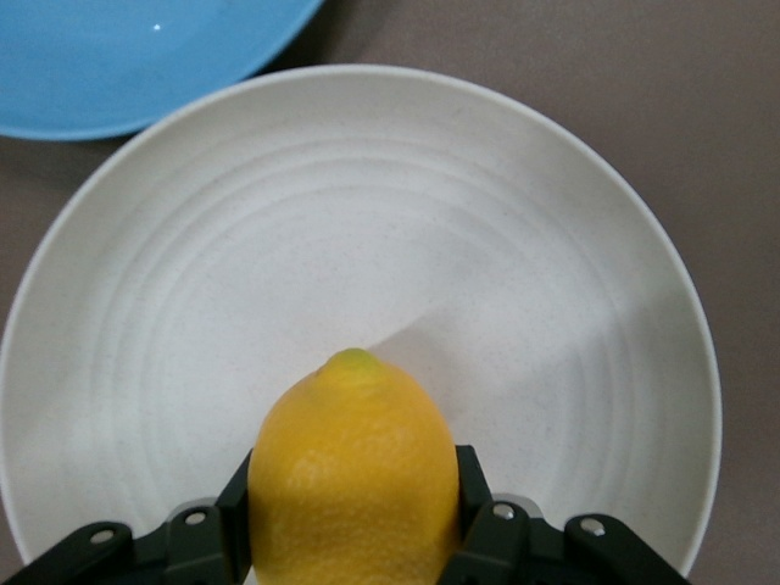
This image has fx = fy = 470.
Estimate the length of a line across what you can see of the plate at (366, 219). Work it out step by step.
Physical size ≈ 20.7 cm
Opposite edges: (11, 310), (706, 323)
Apparent size = √((706 − 11)² + (323 − 310)²) = 695 px
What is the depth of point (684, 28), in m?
0.168
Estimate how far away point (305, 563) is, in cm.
10.9
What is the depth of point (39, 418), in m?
0.147
